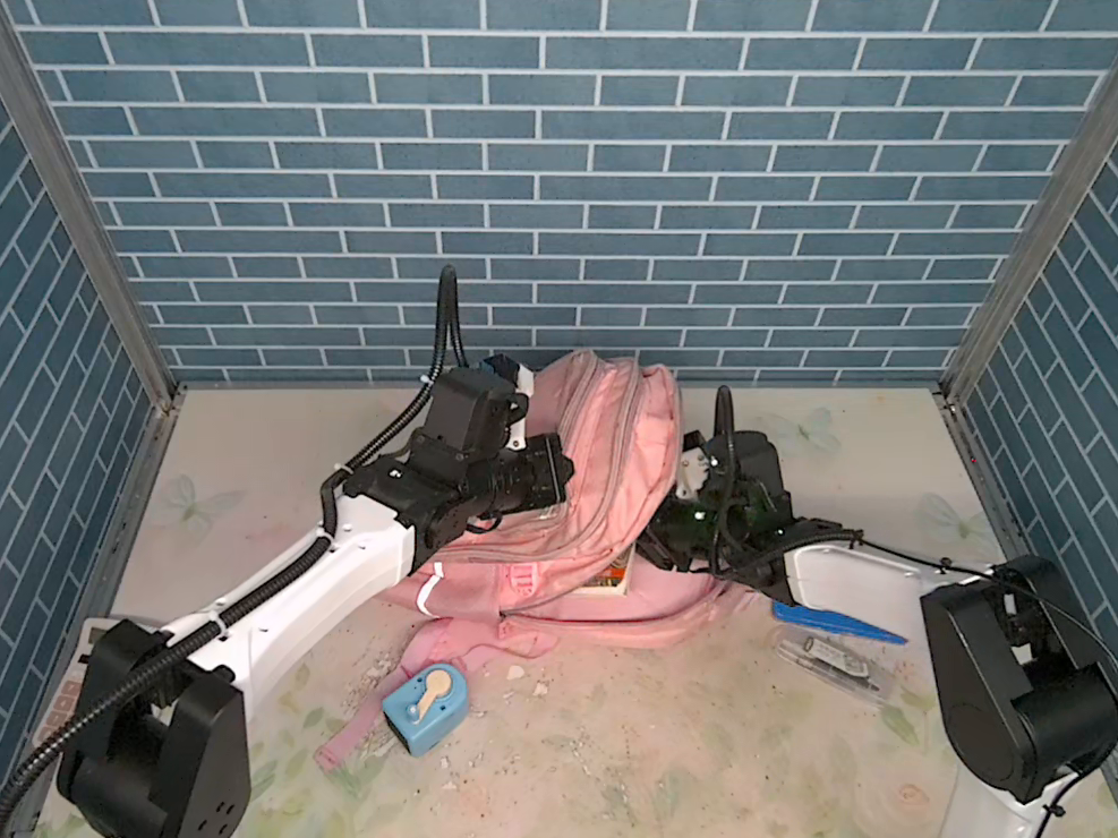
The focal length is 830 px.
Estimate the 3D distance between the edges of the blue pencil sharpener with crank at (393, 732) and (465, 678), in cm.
8.8
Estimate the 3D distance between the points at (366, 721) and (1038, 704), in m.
0.645
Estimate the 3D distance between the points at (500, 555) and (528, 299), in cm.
41.3
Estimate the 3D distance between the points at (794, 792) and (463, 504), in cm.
50.3
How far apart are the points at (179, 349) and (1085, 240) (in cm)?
121.0
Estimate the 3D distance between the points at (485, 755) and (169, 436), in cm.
65.0
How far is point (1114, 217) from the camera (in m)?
0.955
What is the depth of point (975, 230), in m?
1.075
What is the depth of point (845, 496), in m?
1.131
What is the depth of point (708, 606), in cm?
93.7
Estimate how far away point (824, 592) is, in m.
0.690
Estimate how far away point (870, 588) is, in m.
0.631
